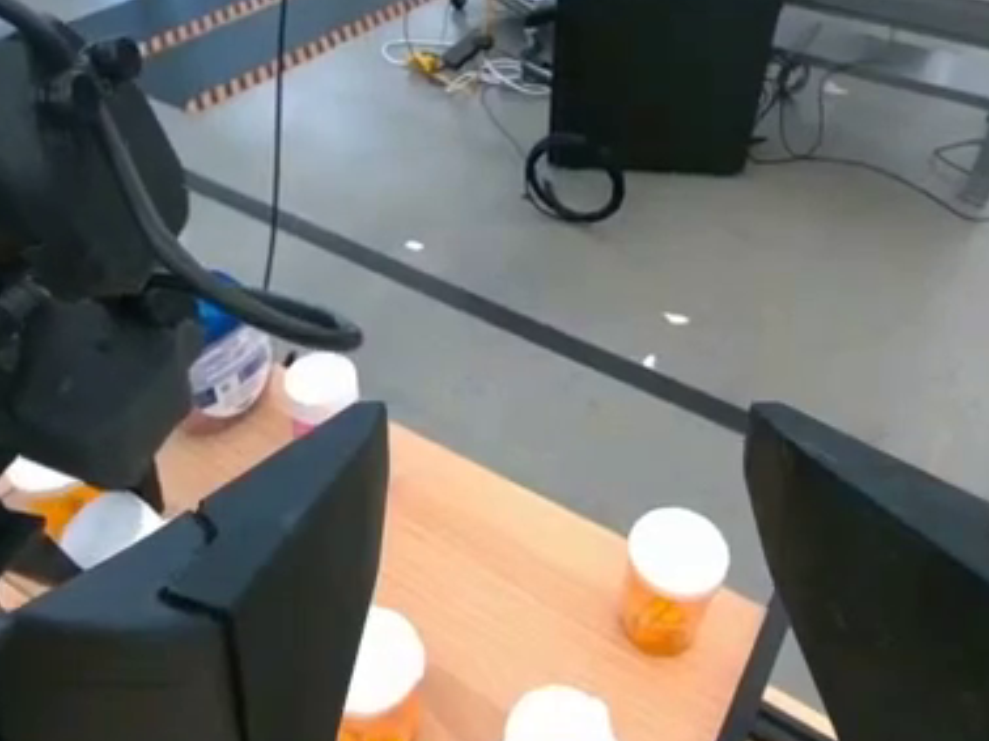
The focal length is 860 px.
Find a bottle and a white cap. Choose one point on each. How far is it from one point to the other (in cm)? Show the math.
Bottle: at (231, 365), depth: about 50.3 cm
White cap: at (678, 548), depth: about 39.4 cm
Gap in the image plane: about 25.2 cm
Depth gap = 50.3 - 39.4 = 10.9 cm
Distance = sqrt(gap in the image plane^2 + depth gap^2) = sqrt(25.2^2 + 10.9^2) = 27.5 cm
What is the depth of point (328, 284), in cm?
220.7
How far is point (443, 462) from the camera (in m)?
0.511
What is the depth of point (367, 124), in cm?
283.4
